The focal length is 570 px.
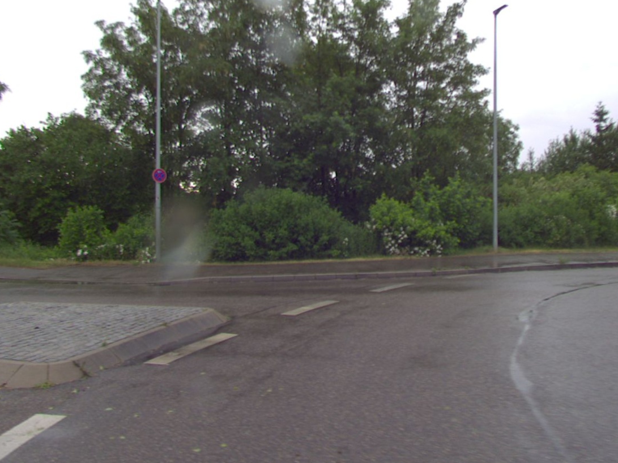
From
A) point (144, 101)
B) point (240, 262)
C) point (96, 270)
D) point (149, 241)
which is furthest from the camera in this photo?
point (144, 101)

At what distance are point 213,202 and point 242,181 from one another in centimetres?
190

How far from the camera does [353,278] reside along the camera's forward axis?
43.3 feet

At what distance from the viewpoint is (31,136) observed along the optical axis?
23915 mm

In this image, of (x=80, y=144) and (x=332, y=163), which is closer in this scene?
(x=332, y=163)

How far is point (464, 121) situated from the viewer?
2267cm

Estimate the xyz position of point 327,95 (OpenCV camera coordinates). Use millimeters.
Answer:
(662, -4707, 20011)

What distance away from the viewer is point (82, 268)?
54.1 ft

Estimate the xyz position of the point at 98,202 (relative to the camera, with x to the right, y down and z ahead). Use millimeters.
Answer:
(-8356, -1115, 23019)

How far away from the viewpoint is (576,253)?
59.8ft

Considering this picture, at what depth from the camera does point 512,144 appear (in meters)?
39.0

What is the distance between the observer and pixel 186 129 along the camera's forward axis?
25.4m

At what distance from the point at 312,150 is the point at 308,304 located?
658 centimetres

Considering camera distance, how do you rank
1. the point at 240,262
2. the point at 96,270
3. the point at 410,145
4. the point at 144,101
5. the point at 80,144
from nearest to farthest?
1. the point at 96,270
2. the point at 240,262
3. the point at 410,145
4. the point at 144,101
5. the point at 80,144

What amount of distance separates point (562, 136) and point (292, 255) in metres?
28.2

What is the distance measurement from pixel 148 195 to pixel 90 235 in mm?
9366

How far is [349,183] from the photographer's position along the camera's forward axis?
21.3 metres

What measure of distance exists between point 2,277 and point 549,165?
31.7 metres

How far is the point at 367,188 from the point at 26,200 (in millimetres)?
13537

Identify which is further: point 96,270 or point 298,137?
point 298,137

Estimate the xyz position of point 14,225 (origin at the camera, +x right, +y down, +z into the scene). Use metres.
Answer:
(-10.05, -0.22, 19.91)

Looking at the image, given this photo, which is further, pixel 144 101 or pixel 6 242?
pixel 144 101

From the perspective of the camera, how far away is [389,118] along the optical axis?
2063 centimetres
